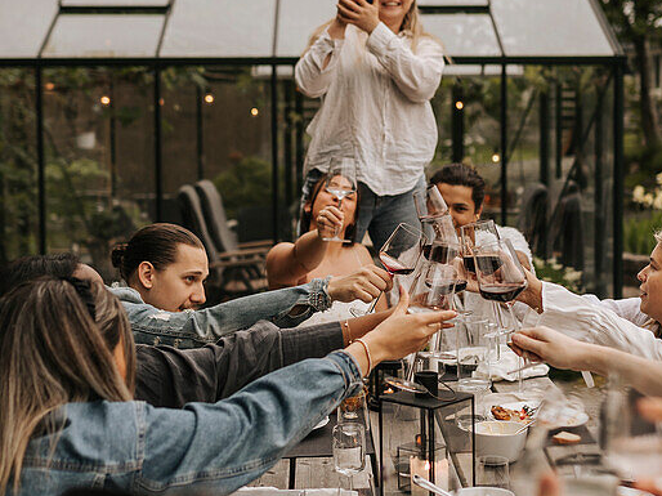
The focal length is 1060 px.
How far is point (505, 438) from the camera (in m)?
2.80
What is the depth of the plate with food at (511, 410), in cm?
312.1
